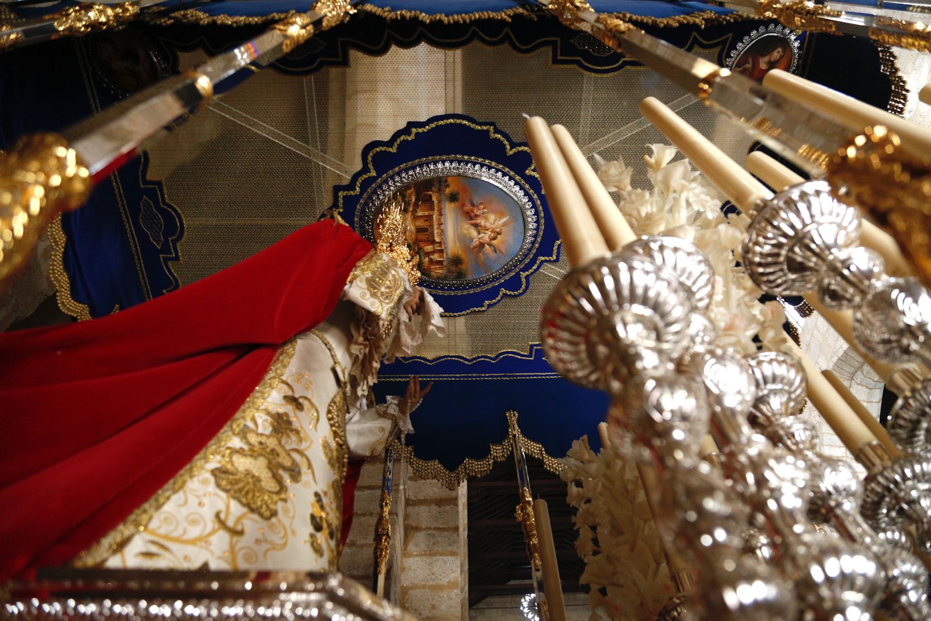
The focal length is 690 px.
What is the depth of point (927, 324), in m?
0.942
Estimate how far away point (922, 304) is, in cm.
95.2
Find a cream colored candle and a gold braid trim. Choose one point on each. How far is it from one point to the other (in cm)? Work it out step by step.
Cream colored candle: pixel (868, 227), depth ≈ 122.1 cm
Gold braid trim: pixel (189, 469), depth ≈ 148.4 cm
Difference in the image plane ≈ 139.6 cm
Depth difference = 148.4 - 122.1 = 26.3 cm
Distance = √(difference in the image plane² + depth difference²) = √(139.6² + 26.3²) = 142.1 cm
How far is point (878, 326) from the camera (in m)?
0.966
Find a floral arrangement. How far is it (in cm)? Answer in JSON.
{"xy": [703, 230], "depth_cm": 156.9}
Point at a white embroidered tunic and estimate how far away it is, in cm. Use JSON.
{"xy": [284, 448], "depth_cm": 170.4}
